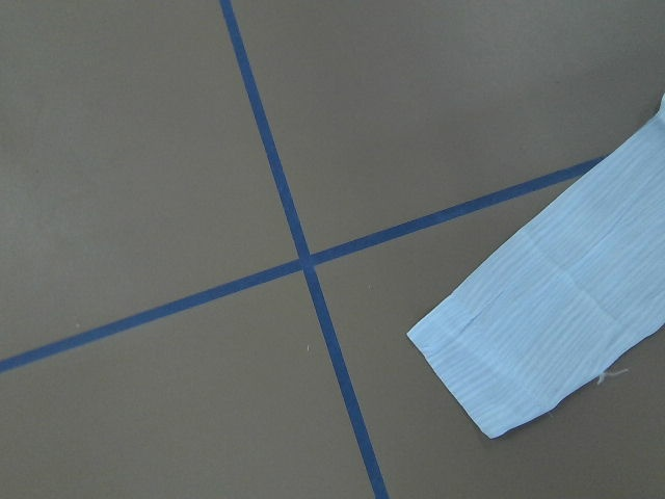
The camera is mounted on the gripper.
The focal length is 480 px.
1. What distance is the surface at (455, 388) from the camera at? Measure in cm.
38.3 cm
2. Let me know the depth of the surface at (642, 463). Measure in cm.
36.6 cm
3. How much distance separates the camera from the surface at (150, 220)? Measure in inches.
16.7 in
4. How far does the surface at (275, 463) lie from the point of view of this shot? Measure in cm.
38.2 cm
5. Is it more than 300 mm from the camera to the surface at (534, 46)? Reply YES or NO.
YES
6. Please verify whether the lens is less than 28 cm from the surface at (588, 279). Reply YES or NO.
NO
